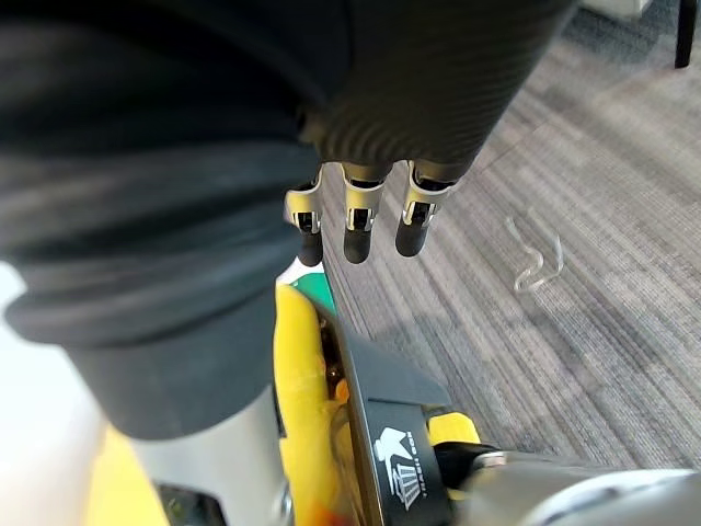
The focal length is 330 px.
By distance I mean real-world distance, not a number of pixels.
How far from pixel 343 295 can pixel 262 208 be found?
2.372ft

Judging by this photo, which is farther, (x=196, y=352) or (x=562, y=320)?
(x=562, y=320)

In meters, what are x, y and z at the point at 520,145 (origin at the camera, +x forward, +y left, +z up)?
(0.632, -0.341, 0.253)

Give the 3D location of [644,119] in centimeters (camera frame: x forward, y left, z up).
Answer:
(52.3, -48.4, 25.3)

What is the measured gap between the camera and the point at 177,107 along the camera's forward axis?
44mm

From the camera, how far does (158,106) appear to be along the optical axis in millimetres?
43

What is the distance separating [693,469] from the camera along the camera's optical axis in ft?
1.261

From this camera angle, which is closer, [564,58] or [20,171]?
[20,171]

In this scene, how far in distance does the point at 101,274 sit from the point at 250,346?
2.9 cm

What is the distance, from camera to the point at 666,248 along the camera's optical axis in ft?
1.518

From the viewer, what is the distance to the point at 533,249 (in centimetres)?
56.6

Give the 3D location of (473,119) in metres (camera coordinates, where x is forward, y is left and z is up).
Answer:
(0.072, -0.029, 0.034)

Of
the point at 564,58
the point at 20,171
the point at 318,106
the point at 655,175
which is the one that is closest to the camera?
the point at 20,171

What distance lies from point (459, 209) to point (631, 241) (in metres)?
0.275

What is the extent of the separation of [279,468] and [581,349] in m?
0.546

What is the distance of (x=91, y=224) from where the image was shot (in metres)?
0.046

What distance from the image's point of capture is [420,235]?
15.6 cm

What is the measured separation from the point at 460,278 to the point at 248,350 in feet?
2.001

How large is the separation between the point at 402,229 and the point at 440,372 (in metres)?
0.502

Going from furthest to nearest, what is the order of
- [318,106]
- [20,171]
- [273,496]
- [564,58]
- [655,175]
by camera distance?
[564,58] > [655,175] > [273,496] > [318,106] > [20,171]

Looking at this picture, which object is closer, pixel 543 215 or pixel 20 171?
pixel 20 171

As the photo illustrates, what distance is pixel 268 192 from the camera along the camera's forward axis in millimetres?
60

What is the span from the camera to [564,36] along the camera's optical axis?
0.634 meters
